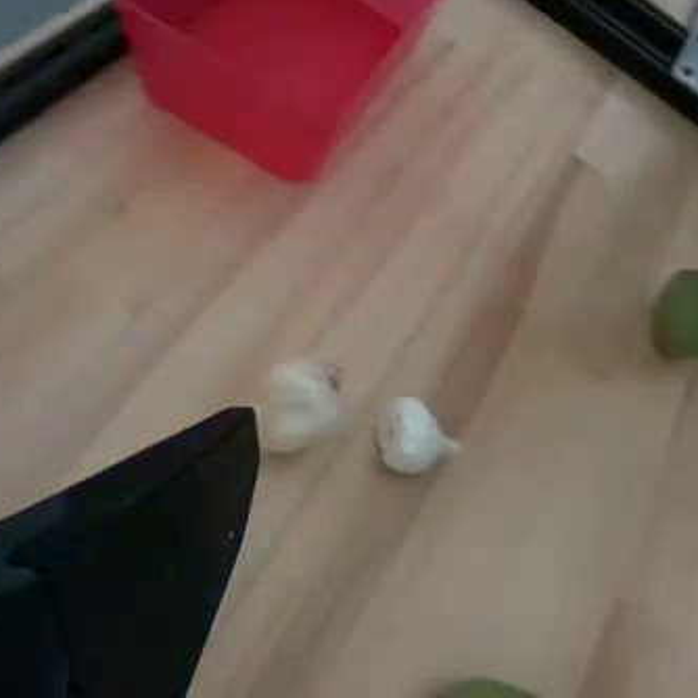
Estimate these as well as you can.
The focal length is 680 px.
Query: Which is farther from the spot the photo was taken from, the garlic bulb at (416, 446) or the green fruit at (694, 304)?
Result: the green fruit
